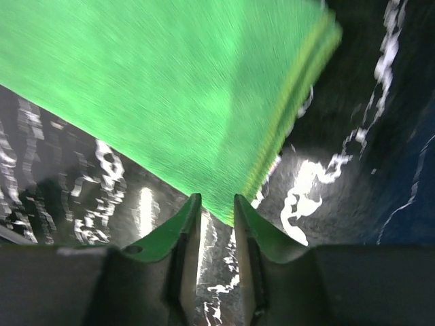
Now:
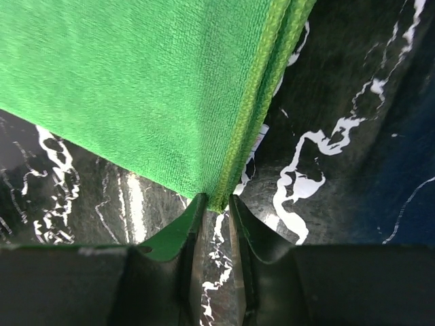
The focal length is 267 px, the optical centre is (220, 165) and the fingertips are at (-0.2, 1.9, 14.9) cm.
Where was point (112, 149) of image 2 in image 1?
[160, 163]
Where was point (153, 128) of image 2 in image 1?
[195, 148]
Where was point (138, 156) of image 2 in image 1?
[179, 170]
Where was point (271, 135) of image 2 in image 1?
[283, 165]
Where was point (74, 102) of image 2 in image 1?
[136, 127]
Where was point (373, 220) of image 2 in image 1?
[360, 237]
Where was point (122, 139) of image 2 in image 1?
[170, 156]
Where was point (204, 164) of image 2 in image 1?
[231, 178]
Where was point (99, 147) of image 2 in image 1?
[149, 162]
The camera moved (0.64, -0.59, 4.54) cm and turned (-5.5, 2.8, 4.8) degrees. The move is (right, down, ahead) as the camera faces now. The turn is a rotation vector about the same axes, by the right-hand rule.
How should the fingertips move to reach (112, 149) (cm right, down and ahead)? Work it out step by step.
Same point in image 1: (160, 163)
Lens distortion: small
With the camera's turn undone = (160, 163) rotated by (5.5, -2.8, -4.8) degrees = (145, 143)
Shift in x = 145 - 112 = 33 px
Pixels from centre = 145 - 220 = -75 px
Depth = (focal length * move right - pixels from centre * move ahead) / shift = (267 * 0.64 - (-75) * 4.54) / 33 = (170.88 - (-340.5)) / 33 = 511.38 / 33 = 15.5 cm
Right of the camera = (x - centre x) * depth / focal length = (112 - 220) * 15.5 / 267 = -6.3 cm
Down from the camera = (y - centre y) * depth / focal length = (149 - 165) * 15.5 / 267 = -0.9 cm
From the fingertips = (right, down, depth) - fingertips = (-6.3, -0.9, 15.5) - (-0.2, 1.9, 14.9) = (-6.1, -2.8, 0.6) cm
Between the fingers? no
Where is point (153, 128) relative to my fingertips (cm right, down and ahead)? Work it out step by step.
Same point in image 1: (195, 148)
Lens distortion: small
With the camera's turn undone = (195, 148) rotated by (5.5, -2.8, -4.8) degrees = (179, 125)
Shift in x = 179 - 153 = 26 px
Pixels from centre = 179 - 220 = -41 px
Depth = (focal length * move right - pixels from centre * move ahead) / shift = (267 * 0.64 - (-41) * 4.54) / 26 = (170.88 - (-186.14)) / 26 = 357.02 / 26 = 13.7 cm
Right of the camera = (x - centre x) * depth / focal length = (153 - 220) * 13.7 / 267 = -3.4 cm
Down from the camera = (y - centre y) * depth / focal length = (128 - 165) * 13.7 / 267 = -1.9 cm
From the fingertips = (right, down, depth) - fingertips = (-3.4, -1.9, 13.7) - (-0.2, 1.9, 14.9) = (-3.2, -3.8, -1.2) cm
Between the fingers? no
